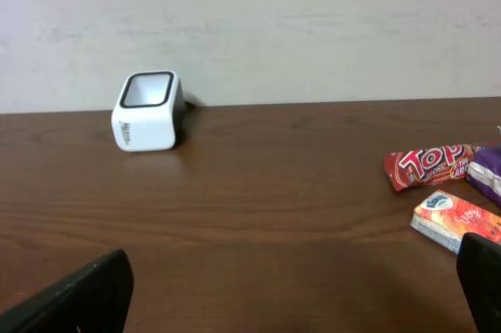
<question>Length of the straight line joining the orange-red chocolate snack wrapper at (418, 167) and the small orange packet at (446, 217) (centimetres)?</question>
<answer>Around 7.6 cm.</answer>
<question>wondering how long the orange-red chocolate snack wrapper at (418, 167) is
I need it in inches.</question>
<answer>Around 4.0 in.</answer>
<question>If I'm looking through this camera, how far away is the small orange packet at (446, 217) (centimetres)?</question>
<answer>Around 29.8 cm.</answer>
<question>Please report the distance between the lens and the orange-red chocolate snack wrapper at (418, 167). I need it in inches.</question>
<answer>Around 14.2 in.</answer>
